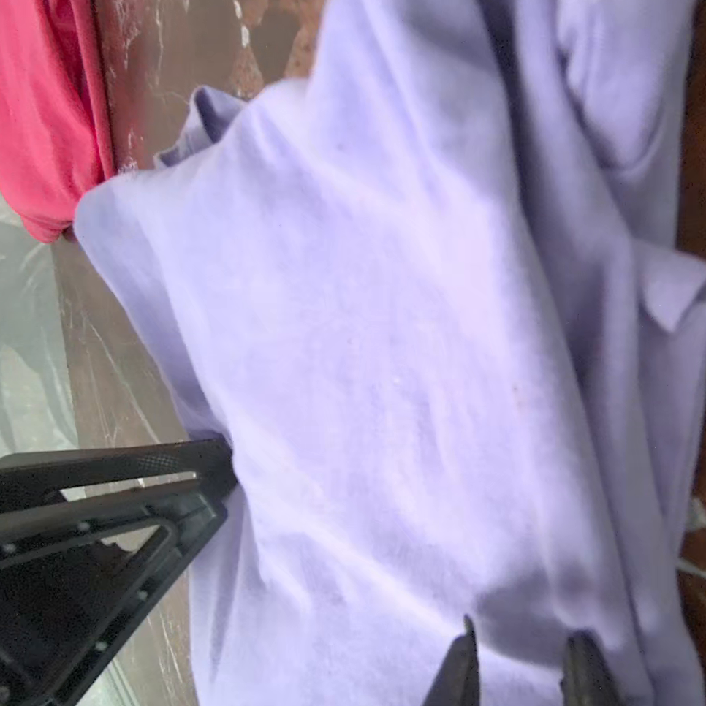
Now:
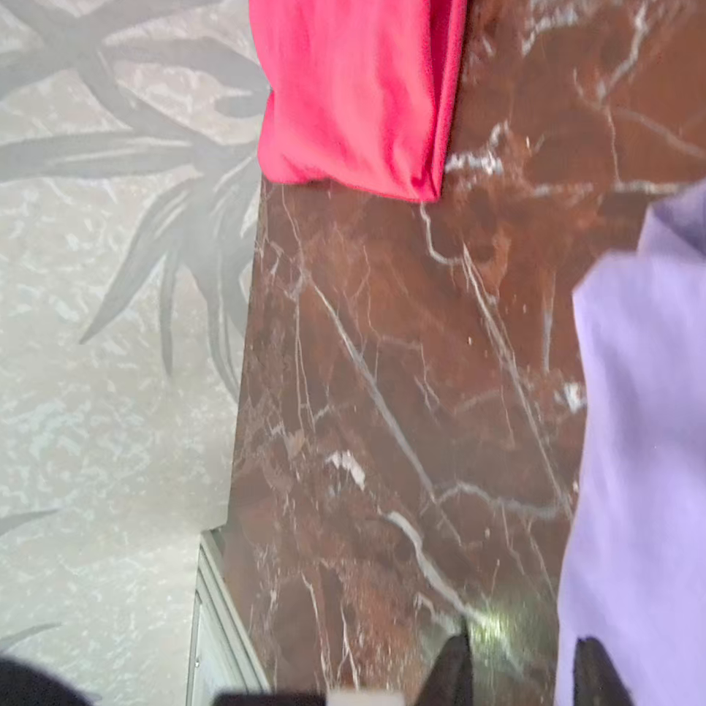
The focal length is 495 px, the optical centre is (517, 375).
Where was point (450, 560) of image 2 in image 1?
hidden
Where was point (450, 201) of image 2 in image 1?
hidden
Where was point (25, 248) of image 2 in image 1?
out of view
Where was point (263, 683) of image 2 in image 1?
out of view
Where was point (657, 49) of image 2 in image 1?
[169, 37]
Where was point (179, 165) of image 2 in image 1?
out of view
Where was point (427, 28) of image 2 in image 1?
[62, 69]
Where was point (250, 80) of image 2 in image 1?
hidden
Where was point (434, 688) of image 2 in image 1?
on the gripper
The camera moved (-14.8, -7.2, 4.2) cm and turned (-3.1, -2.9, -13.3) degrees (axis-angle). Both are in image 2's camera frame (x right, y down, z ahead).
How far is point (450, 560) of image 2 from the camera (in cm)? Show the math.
In image 1: hidden, so can't triangulate
Depth ~ 24.7 cm
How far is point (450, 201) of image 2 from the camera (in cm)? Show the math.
In image 1: hidden, so can't triangulate
Depth ~ 24.4 cm
